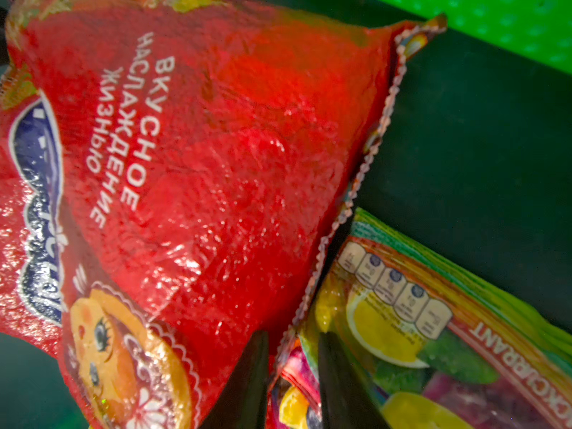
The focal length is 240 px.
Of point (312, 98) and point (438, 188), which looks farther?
point (438, 188)

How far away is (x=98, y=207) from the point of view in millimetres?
84

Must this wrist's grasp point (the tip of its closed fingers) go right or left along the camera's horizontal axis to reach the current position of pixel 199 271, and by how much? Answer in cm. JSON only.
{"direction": "left", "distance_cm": 2.7}

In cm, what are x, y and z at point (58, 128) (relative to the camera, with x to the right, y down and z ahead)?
(-8.5, -3.0, 8.9)

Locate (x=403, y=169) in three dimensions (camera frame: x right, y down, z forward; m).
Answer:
(0.051, -0.018, 0.105)

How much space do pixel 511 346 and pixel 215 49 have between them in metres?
0.13

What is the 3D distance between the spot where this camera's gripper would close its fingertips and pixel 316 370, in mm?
19

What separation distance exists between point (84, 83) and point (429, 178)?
0.457ft

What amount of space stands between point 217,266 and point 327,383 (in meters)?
0.05

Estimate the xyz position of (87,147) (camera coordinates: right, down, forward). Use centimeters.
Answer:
(-7.2, -2.2, 8.5)

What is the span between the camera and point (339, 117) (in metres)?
0.08

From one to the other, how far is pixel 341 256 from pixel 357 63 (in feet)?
0.21

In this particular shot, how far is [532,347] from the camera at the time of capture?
0.08 metres

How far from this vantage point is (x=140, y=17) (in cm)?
9.1

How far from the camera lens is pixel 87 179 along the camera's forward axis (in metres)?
0.09

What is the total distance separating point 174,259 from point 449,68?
0.12 metres

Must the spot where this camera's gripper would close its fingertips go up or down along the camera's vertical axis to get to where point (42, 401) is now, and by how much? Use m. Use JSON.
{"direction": "down", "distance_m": 0.099}

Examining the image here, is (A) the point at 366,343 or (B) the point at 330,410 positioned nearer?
(B) the point at 330,410

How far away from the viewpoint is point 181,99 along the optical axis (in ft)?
0.26

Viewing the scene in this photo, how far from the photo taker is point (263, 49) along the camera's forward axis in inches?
3.13

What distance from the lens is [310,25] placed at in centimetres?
8.0

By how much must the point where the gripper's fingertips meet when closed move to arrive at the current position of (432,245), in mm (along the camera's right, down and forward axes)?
(64, -37, 9)

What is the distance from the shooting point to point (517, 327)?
81 millimetres

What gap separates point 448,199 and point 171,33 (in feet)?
0.41

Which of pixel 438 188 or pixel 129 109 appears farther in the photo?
pixel 438 188
